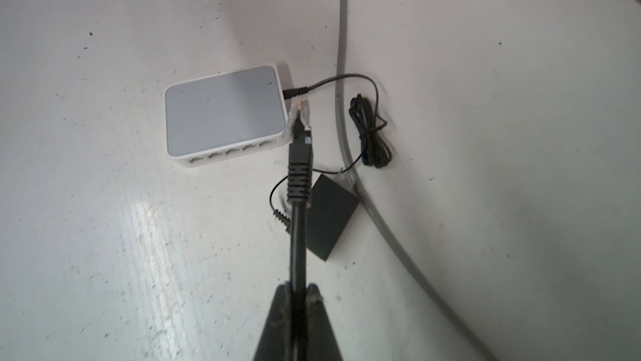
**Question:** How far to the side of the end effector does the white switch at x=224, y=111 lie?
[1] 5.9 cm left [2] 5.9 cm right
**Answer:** 1

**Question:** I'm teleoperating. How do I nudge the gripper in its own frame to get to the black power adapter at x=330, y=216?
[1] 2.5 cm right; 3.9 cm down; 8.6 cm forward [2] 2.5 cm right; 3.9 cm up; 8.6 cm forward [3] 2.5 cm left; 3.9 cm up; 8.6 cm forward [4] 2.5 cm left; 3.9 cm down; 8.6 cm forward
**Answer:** 1

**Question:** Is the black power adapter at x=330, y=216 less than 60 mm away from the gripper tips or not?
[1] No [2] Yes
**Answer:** 1

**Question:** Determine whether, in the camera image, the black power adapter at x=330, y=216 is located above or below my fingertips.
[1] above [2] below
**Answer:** 1

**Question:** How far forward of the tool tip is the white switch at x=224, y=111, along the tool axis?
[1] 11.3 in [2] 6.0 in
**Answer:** 2

